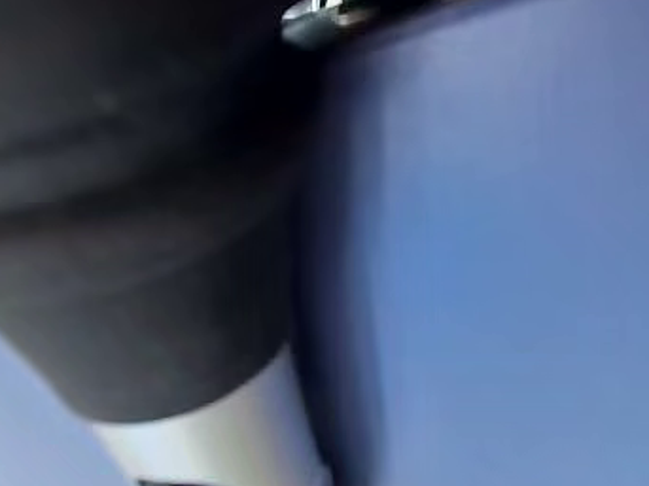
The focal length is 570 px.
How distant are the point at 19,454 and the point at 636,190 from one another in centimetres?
13.2

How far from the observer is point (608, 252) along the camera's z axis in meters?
0.068

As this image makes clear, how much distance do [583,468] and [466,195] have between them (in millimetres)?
44

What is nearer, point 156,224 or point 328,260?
point 156,224

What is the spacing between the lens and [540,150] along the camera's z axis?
0.066m

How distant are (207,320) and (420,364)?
0.106 ft

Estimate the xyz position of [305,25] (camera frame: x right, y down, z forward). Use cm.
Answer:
(-0.2, -2.7, 7.5)

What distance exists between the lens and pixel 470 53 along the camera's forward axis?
0.065 m

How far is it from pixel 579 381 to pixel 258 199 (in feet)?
0.159

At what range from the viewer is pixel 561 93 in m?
0.064

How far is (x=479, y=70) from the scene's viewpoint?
6.5 cm

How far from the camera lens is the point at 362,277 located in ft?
0.274

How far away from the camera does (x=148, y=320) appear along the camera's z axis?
2.65 inches

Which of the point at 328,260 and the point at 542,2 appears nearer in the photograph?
the point at 542,2

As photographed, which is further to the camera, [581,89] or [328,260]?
[328,260]

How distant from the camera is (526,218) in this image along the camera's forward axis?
2.73 inches

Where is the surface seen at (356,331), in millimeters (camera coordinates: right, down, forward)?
(5, 14, 89)

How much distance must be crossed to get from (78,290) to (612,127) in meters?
0.060

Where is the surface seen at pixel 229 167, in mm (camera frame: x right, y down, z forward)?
(-10, -8, 63)

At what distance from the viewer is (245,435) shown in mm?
81
